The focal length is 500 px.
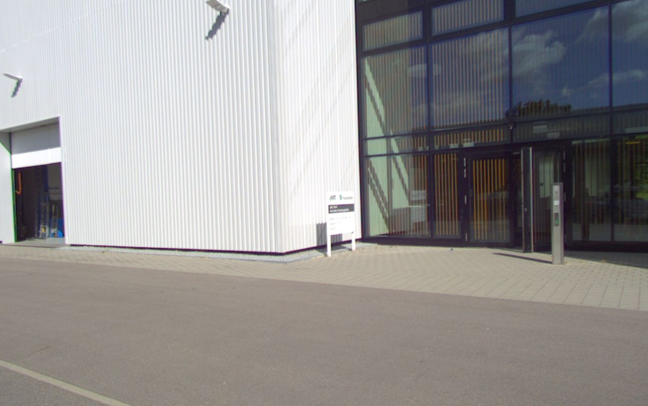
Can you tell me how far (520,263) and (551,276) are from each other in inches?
62.5

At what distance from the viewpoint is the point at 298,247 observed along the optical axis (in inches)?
470

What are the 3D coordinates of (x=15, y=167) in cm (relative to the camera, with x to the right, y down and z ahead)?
(-1245, -140, 1958)

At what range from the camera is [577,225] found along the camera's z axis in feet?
38.2

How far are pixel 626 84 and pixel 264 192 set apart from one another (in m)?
8.29

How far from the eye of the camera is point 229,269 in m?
10.3

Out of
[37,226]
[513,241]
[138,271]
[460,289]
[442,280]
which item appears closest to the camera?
[460,289]

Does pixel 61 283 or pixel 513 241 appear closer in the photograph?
pixel 61 283

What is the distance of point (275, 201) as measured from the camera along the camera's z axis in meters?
11.5

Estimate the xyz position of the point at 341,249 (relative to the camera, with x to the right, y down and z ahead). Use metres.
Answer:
(0.47, 1.20, 13.03)

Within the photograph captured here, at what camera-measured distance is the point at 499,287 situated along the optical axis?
296 inches

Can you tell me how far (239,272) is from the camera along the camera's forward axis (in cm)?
992

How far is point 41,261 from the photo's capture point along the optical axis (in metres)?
13.2

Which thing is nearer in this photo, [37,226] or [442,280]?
[442,280]

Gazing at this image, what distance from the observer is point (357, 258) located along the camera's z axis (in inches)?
455

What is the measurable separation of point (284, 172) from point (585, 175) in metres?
6.86

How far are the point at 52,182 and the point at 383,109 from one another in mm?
16317

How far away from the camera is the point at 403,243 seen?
1394 centimetres

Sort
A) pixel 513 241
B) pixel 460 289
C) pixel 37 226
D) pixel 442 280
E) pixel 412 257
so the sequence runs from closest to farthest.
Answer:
pixel 460 289, pixel 442 280, pixel 412 257, pixel 513 241, pixel 37 226

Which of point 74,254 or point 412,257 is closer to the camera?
point 412,257

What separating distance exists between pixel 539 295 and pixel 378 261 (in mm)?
4288

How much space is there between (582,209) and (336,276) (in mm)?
8203

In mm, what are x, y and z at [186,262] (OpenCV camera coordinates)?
(-3286, 1372, 11745)
